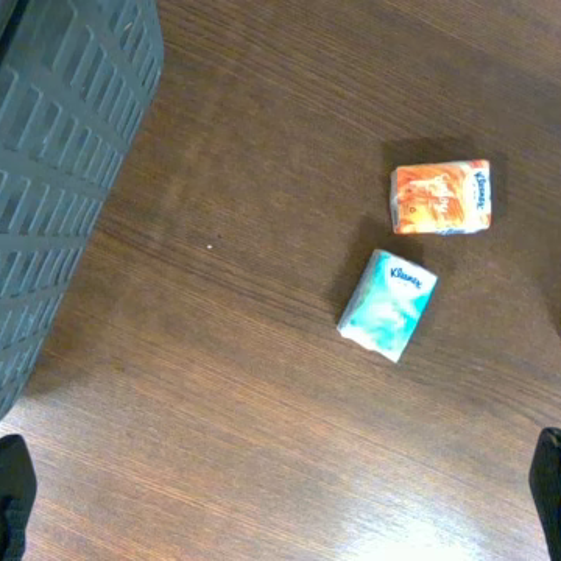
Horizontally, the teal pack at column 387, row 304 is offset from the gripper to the right.
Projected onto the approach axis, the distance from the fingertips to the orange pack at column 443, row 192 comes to 32 centimetres.
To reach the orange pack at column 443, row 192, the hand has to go right.
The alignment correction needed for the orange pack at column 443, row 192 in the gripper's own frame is 12 centimetres right and 4 centimetres down.
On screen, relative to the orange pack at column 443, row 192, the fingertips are lower.
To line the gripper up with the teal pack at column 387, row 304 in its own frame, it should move 8 centimetres right and 12 centimetres down.
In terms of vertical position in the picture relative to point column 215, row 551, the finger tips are further up.
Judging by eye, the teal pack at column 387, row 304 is 39 centimetres from the camera.
